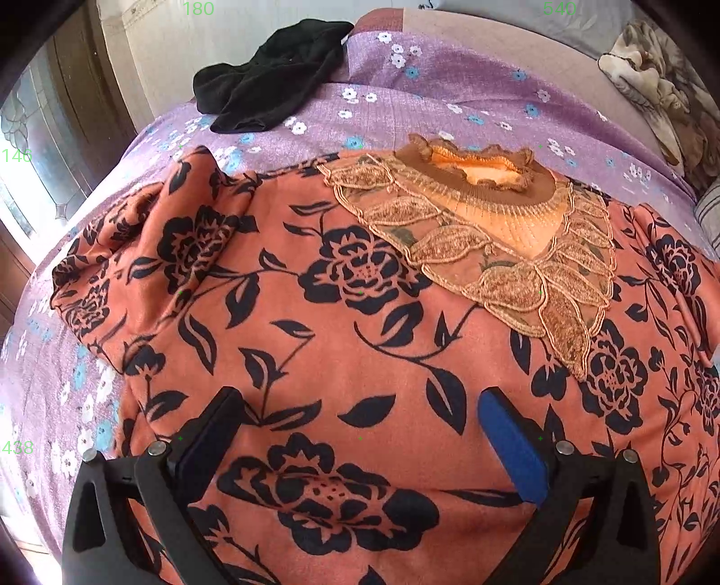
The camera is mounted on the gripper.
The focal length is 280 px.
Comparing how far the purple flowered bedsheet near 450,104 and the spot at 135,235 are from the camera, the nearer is the spot at 135,235.
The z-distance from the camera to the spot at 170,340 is 12.1 cm.
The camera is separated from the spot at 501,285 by 14.3 cm.
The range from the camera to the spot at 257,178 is 20.7 cm.
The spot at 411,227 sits 17.0 cm from the camera.
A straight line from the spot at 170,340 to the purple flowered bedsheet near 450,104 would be 42.1 cm long.
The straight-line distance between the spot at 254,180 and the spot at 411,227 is 14.0 cm.
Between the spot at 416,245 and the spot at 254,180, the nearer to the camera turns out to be the spot at 416,245.
